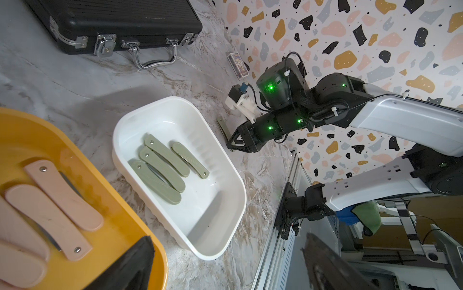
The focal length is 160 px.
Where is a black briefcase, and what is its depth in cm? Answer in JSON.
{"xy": [98, 27], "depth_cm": 22.6}
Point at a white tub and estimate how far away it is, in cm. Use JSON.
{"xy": [201, 221], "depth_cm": 31.6}
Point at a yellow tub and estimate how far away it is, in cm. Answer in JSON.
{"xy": [36, 145], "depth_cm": 17.9}
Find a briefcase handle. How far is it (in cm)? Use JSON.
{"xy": [131, 45], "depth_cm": 28.4}
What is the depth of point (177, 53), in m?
0.402
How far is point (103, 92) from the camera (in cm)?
25.9
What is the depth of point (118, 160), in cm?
19.7
